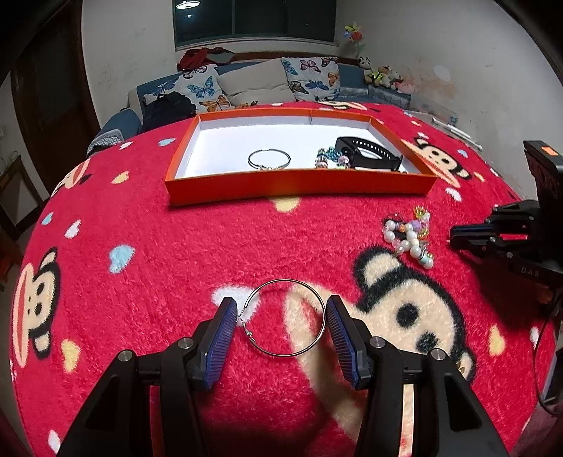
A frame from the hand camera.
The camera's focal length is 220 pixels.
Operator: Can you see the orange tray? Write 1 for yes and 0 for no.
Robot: 1
